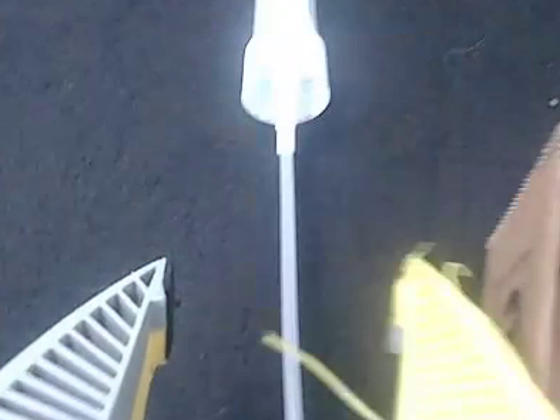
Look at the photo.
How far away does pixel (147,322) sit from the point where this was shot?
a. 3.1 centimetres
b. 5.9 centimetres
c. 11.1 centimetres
c. 11.1 centimetres
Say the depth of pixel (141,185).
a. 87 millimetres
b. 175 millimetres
b. 175 millimetres
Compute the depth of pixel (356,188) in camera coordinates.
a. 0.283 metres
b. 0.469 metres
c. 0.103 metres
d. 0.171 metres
d. 0.171 metres
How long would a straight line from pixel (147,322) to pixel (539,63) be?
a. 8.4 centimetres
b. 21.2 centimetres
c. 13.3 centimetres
c. 13.3 centimetres
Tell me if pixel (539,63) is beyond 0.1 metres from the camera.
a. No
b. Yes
b. Yes
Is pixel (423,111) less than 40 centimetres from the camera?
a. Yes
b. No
a. Yes
